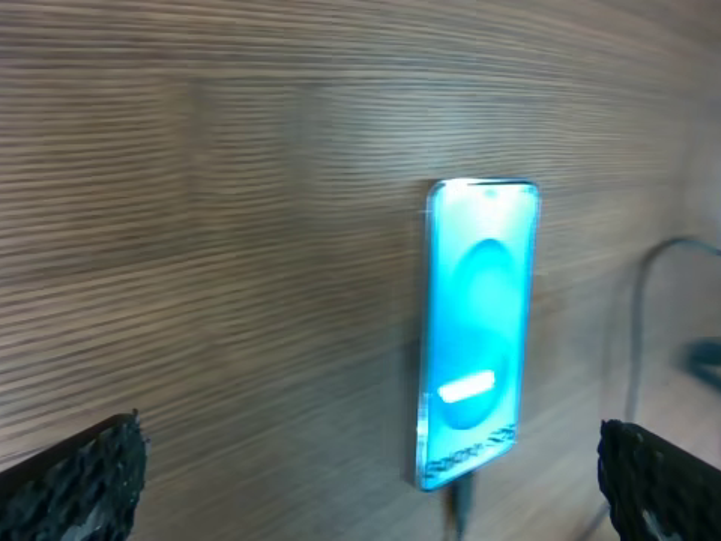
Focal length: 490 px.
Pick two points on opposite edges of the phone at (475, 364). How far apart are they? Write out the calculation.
Actual span ~ 14.3 cm
Endpoints: (471, 470), (484, 179)
Span in pixels = sqrt((484 - 471)**2 + (470 - 179)**2) = 291 px
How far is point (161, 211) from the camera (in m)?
0.14
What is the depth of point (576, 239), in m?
0.28
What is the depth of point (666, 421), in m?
0.44
